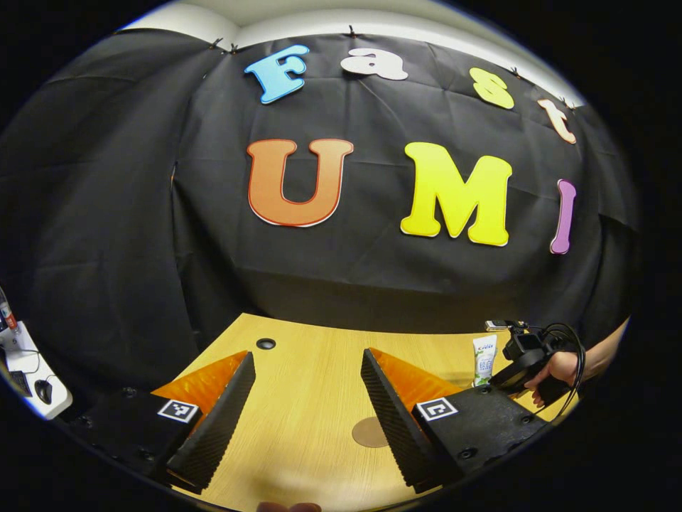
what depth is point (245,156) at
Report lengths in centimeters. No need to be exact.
58 cm
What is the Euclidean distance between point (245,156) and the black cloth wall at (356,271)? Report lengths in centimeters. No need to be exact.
51 cm
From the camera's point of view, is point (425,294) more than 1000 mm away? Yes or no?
No
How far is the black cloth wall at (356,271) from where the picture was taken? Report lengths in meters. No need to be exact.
0.61 m
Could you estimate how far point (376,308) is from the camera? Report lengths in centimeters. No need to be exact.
63 cm
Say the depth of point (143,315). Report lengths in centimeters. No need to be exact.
46 cm
